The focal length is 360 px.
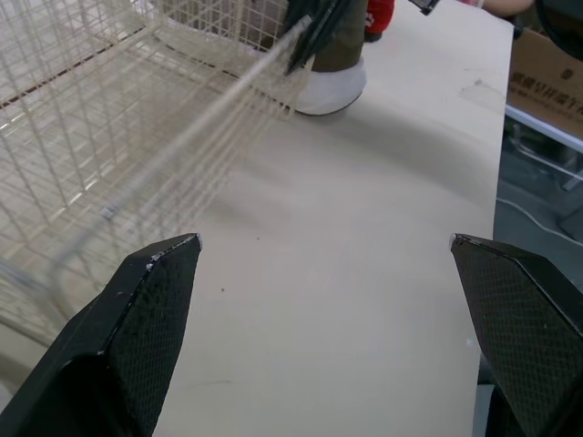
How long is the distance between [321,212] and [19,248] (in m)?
0.19

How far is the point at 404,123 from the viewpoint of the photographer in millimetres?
369

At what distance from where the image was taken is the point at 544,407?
0.06 meters

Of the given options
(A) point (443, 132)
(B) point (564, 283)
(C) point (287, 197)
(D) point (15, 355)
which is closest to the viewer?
(B) point (564, 283)

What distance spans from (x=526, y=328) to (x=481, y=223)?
268 millimetres

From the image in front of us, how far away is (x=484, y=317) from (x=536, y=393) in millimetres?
21

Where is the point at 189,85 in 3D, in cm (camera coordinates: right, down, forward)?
(-9.5, -12.0, 32.3)

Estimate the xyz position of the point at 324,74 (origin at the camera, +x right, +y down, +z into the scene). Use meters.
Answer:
(0.026, -0.125, 0.313)

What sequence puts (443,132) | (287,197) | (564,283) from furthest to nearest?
1. (443,132)
2. (287,197)
3. (564,283)

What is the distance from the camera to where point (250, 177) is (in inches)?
10.71

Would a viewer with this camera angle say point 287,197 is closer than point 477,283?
No

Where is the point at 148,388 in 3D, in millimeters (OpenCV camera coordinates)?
(-27, 32, 66)

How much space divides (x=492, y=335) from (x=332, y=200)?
0.21m

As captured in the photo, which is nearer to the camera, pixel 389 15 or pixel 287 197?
pixel 287 197

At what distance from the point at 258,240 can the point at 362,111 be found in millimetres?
193

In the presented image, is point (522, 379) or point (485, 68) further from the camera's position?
point (485, 68)

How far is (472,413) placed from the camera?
20.7 centimetres

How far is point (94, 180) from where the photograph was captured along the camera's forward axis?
0.23 m

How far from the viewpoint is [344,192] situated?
0.955ft

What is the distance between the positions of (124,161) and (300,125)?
0.15 metres

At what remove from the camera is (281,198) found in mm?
270

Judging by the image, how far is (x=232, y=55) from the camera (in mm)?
332

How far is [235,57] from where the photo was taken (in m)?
0.33
